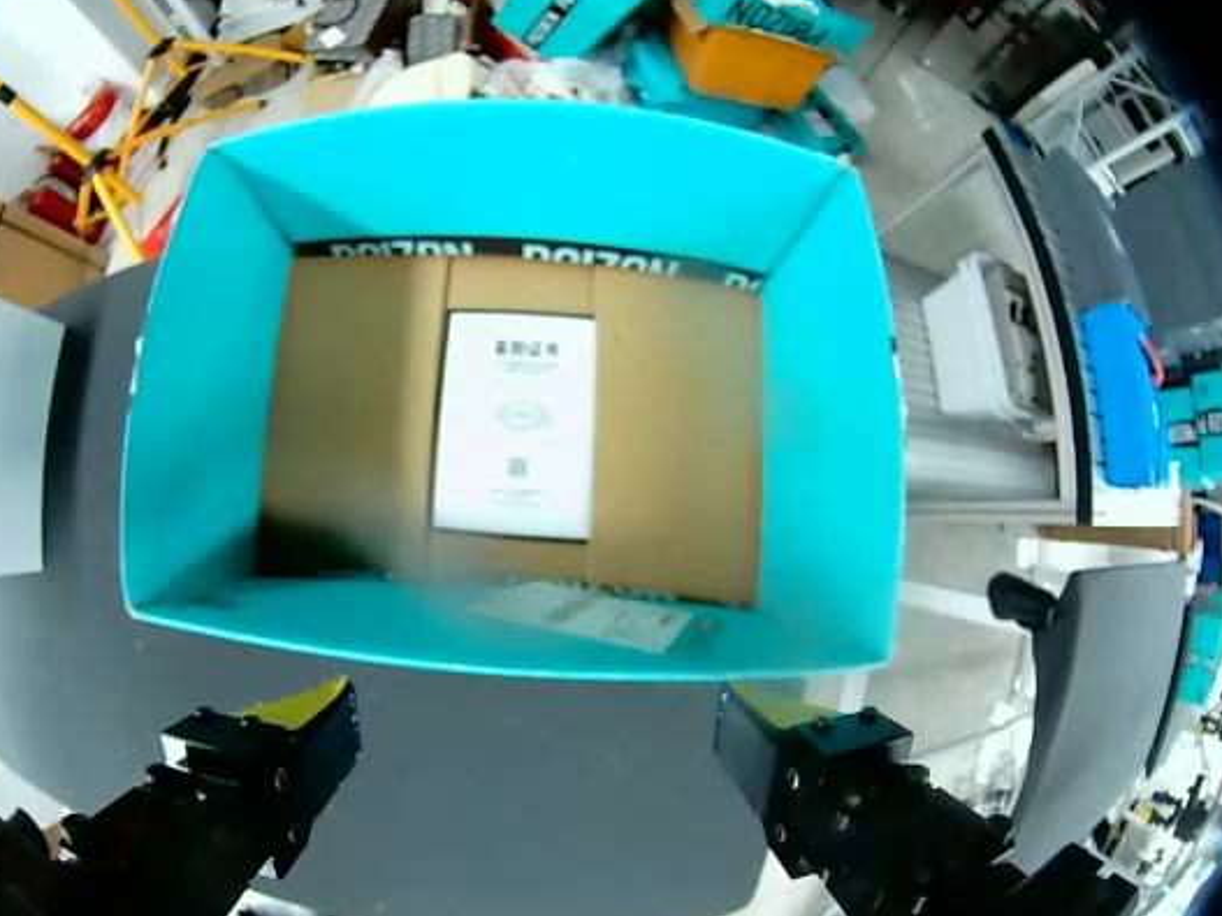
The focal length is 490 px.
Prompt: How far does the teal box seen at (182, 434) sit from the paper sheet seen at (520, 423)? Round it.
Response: about 23 centimetres

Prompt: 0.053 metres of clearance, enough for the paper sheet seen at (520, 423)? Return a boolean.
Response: false

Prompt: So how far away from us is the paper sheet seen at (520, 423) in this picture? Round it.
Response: about 34 centimetres

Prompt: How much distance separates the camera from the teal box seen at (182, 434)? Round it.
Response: about 23 centimetres

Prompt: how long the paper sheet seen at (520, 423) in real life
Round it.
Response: about 16 centimetres

